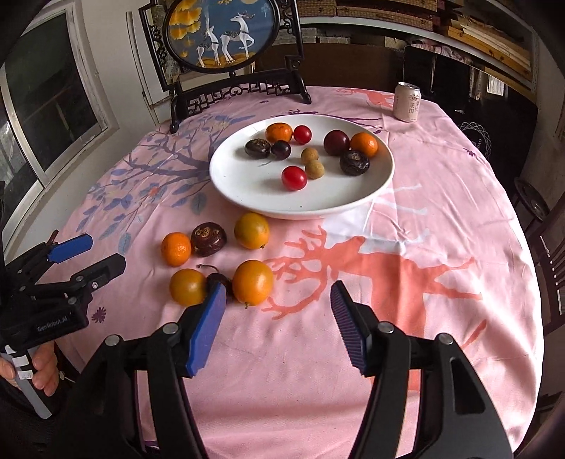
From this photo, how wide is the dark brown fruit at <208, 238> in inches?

1.6 inches

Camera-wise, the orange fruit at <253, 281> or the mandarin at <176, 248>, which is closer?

The orange fruit

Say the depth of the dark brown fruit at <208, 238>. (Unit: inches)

8.8 inches

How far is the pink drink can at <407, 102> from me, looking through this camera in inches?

14.3 inches

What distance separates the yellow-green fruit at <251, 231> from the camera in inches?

8.4 inches

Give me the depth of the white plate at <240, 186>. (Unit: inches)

11.3 inches

